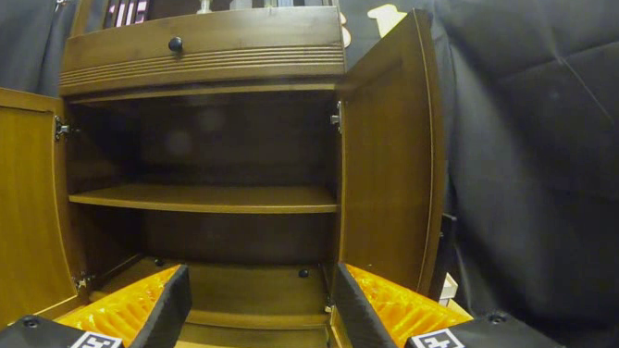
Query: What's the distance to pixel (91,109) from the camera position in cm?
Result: 53.8
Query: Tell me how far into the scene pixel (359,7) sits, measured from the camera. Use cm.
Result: 118.7
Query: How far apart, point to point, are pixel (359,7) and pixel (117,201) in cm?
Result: 133.5
